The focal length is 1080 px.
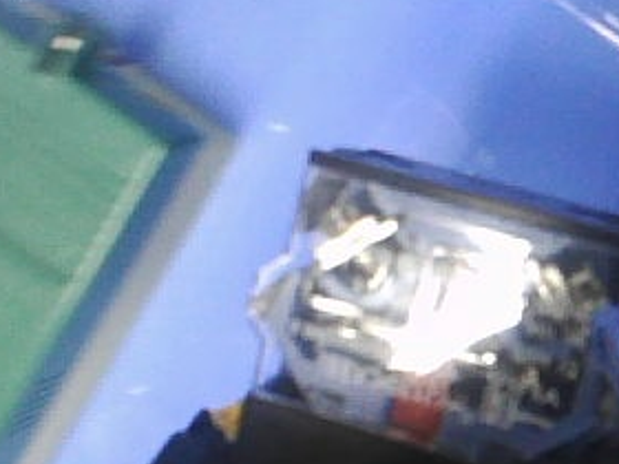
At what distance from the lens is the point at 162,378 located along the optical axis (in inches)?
7.89

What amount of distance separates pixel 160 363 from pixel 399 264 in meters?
0.10

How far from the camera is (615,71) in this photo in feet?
0.55

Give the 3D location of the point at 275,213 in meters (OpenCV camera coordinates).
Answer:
(-0.006, -0.003, 0.189)

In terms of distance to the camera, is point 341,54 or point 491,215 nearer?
point 491,215

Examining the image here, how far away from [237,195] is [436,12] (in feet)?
0.15

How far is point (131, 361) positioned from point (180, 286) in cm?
1.8

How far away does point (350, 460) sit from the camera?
0.345ft

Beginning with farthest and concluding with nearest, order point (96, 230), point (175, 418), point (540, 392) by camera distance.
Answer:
point (175, 418) > point (96, 230) > point (540, 392)

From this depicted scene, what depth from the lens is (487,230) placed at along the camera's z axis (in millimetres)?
106

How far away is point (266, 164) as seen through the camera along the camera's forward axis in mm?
188

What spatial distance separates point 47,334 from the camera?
0.556ft

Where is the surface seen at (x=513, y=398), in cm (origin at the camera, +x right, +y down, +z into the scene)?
(2.0, 1.6, 10.5)

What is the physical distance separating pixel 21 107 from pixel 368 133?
0.180 feet

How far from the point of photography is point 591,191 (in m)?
0.17

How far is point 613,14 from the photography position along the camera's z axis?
0.535 feet

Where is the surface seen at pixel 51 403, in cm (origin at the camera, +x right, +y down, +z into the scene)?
(-4.4, 2.9, 18.9)

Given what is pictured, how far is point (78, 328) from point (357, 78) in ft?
0.20

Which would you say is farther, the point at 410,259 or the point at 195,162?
the point at 195,162

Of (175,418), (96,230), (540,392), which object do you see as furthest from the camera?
(175,418)

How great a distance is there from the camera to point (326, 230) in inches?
4.33

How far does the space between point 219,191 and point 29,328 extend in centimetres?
4.0

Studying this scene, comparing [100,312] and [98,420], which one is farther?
[98,420]
